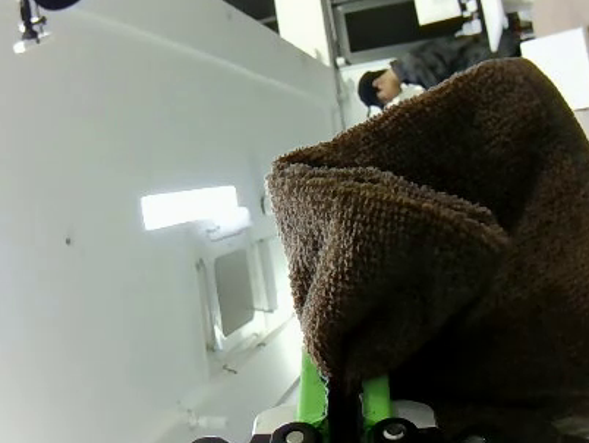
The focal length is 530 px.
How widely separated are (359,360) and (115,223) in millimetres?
2417

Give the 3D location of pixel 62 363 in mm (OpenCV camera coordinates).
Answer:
(-935, 583, 1982)

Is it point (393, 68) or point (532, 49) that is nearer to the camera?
point (532, 49)

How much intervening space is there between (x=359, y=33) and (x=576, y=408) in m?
6.175

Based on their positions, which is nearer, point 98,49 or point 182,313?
point 98,49

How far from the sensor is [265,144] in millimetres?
4115

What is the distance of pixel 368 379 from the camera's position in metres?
0.120

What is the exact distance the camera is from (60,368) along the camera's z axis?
1969 millimetres

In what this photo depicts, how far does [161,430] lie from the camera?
2544mm

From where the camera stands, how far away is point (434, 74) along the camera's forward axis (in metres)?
2.528

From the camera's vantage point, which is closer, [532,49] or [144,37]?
[532,49]

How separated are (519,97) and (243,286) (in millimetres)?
3459

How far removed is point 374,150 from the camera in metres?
0.124

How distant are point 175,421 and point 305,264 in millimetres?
2802

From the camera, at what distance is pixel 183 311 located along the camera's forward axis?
284.4 centimetres

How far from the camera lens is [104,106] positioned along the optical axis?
93.82 inches

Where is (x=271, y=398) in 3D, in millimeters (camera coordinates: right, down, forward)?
(-142, 1231, 3594)
